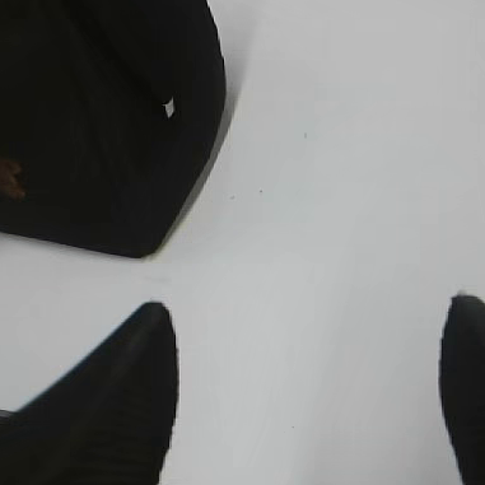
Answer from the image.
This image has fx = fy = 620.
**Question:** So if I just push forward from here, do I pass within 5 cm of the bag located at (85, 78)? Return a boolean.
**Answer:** false

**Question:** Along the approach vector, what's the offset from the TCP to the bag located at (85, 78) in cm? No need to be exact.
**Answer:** 22 cm

